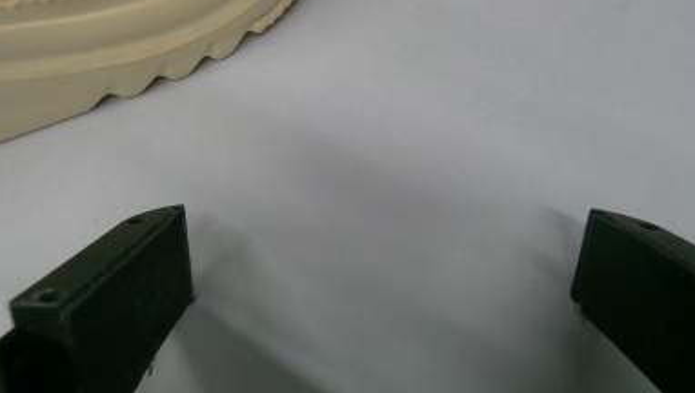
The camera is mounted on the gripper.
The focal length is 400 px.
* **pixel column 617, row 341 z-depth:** 7.7 cm
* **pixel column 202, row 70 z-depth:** 13.6 cm
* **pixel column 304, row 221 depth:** 11.4 cm
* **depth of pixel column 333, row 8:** 14.8 cm
